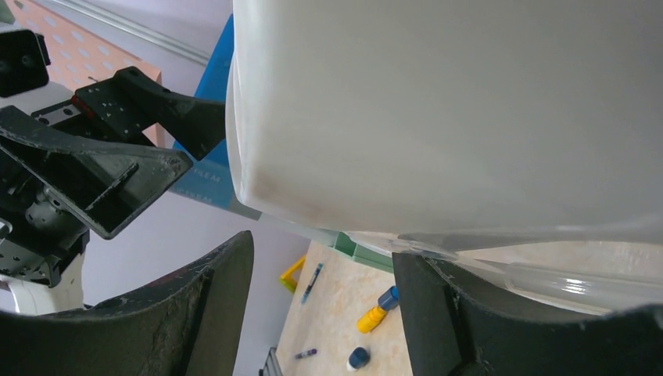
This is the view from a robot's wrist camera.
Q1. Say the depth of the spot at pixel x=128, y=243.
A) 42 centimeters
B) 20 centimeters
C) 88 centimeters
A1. C)

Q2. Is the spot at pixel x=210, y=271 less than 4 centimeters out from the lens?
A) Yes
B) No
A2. B)

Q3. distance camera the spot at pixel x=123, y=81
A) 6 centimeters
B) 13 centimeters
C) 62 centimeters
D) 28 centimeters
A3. D)

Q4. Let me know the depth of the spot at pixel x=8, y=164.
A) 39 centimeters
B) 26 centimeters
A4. B)

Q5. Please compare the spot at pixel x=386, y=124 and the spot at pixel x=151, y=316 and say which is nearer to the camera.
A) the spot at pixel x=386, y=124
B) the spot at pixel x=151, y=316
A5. B)

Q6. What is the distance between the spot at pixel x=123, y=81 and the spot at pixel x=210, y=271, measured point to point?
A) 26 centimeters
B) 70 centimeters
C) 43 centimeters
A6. A)

